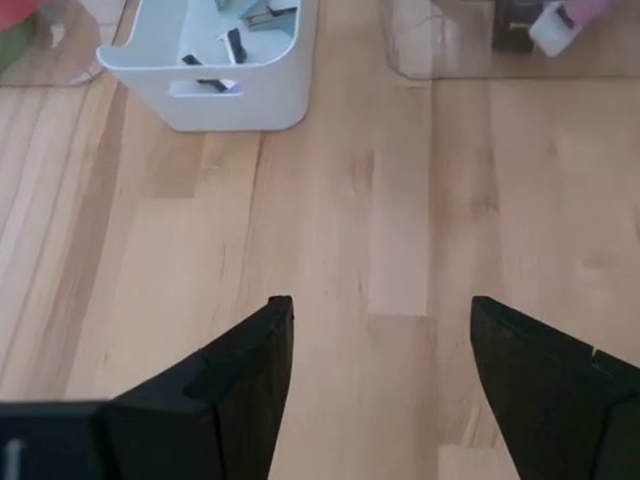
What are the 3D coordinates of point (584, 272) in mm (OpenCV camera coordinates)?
(180, 22, 281)

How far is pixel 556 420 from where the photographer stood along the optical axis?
6.9 centimetres

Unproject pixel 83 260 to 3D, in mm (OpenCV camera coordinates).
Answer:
(-179, 16, 337)

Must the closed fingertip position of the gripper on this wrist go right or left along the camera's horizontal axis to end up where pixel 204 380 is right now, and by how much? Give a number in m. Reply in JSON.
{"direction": "left", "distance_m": 0.034}

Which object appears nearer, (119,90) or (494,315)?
(494,315)

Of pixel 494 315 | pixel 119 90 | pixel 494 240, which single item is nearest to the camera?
pixel 494 315

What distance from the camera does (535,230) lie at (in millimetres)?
296

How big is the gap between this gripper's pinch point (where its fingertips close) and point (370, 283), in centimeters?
19.1

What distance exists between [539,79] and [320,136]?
7.25 inches

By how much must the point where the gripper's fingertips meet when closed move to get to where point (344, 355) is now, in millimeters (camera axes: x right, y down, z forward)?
(0, 56, 176)

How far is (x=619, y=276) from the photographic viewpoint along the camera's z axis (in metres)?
0.276

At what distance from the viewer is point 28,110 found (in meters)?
0.399

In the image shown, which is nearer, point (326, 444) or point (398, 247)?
point (326, 444)

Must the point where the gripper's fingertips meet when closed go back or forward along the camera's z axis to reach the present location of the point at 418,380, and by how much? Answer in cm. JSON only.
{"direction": "forward", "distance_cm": 16.4}

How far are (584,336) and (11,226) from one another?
43.2cm

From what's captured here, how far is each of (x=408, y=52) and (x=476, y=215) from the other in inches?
5.33

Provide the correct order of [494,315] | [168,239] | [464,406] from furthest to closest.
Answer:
[168,239], [464,406], [494,315]

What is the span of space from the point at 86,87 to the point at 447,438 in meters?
0.412

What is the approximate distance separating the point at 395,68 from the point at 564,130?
0.465 feet

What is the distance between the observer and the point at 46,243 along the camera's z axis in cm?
34.7

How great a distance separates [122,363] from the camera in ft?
0.996

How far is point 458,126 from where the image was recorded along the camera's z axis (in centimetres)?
33.4

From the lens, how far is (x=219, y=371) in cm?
6.8

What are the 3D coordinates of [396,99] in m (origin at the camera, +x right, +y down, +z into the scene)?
(0.063, -0.115, 0.350)

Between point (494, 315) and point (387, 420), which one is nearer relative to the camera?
point (494, 315)

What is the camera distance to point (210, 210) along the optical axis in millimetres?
337

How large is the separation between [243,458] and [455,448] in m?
0.228
